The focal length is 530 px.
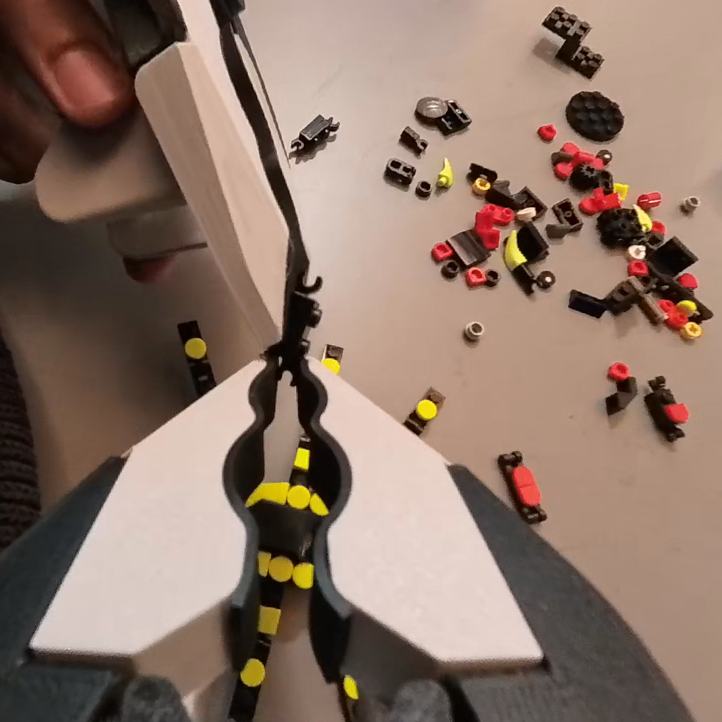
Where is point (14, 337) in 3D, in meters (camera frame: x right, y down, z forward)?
(-0.135, -0.008, 0.190)

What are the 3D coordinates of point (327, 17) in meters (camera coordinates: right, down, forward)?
(-0.023, -0.186, 0.309)

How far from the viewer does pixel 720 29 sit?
395 millimetres

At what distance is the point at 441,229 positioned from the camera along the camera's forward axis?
26.8cm

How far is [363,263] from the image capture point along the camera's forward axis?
0.815ft

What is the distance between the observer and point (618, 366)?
0.846ft

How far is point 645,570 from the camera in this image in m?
0.222

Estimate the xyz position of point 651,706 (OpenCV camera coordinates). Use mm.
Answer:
(32, 39, 61)

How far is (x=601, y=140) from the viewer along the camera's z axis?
0.323 meters

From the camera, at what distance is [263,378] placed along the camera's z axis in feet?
0.388

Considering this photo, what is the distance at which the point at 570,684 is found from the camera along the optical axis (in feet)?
0.203

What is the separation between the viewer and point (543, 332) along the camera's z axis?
0.258m
